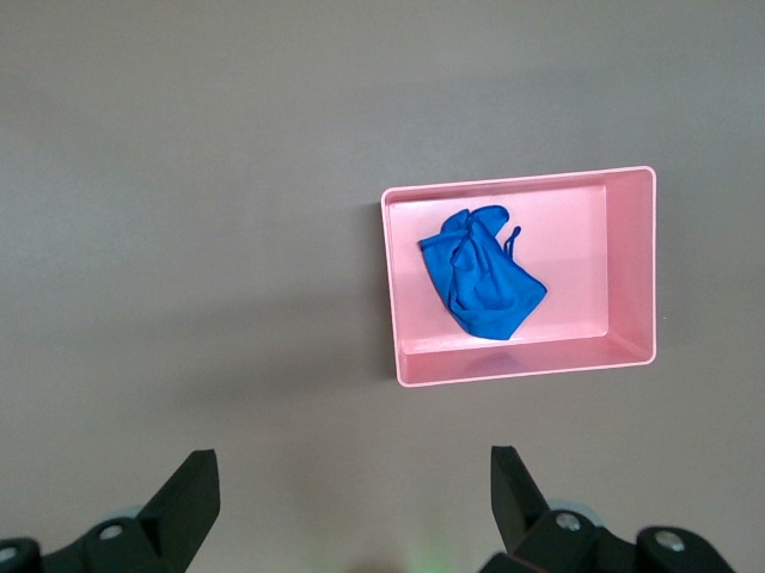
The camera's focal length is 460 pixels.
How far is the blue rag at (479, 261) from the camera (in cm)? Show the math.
Physical span ≈ 18.3 cm
Opposite edges: (458, 213), (511, 335)
Span in pixels = √((511 - 458)² + (335 - 213)²) = 133 px
Distance = focal length · physical span / span in pixels = 460 · 18.3 / 133 = 63.3 cm
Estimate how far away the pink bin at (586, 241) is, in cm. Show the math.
Physical span ≈ 33.6 cm
Opposite edges: (390, 288), (654, 265)
Span in pixels = √((654 - 390)² + (288 - 265)²) = 265 px
Distance = focal length · physical span / span in pixels = 460 · 33.6 / 265 = 58.3 cm
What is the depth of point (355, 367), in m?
0.67
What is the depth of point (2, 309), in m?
0.65
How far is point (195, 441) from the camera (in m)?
0.68
